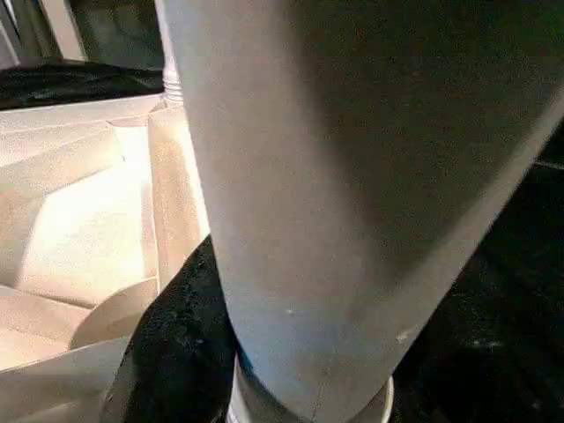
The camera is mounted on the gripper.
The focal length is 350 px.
<question>how far apart point (144, 358) and point (178, 315)
[mm] Tell me briefly.</question>
<answer>They're about 9 millimeters apart.</answer>
<question>How far off is point (144, 358) from whoever took this picture, in mm? Tell me briefly.</question>
<answer>56 millimeters.</answer>
<question>What depth does the camera see point (178, 315) at, in mm? Tell me briefly.</question>
<answer>64 millimeters, roughly.</answer>
